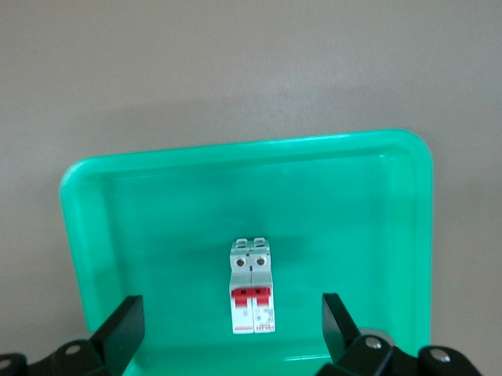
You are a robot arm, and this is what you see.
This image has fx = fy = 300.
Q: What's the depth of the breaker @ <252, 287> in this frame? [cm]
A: Looks like 25 centimetres.
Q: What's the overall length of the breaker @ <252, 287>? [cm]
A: I'd guess 8 centimetres.
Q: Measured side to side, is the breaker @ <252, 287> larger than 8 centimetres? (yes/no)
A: No.
